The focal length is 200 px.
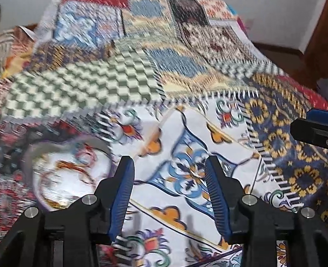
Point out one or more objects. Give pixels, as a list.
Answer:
- round clear dish [70, 174]

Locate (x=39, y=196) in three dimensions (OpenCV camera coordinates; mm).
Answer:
(-120, 64, 162)

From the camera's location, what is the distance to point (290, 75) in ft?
5.153

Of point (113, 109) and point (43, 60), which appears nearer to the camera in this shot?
point (113, 109)

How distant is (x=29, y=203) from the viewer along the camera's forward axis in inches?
6.93

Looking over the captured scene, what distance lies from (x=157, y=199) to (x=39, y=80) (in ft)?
0.835

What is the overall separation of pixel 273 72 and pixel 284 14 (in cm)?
162.7

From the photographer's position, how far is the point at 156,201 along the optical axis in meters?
0.204

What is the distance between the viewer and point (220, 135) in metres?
0.264

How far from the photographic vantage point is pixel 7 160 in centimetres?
19.7

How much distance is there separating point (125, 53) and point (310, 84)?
6.158 feet

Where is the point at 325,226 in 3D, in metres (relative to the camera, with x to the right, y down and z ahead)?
(0.063, 0.039, 0.054)

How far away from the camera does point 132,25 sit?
537 mm

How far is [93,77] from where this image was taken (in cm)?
28.8

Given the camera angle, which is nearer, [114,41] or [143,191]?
[143,191]

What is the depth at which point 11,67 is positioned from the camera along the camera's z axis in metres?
0.407

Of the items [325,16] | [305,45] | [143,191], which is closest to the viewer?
[143,191]

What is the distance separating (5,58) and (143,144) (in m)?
0.835
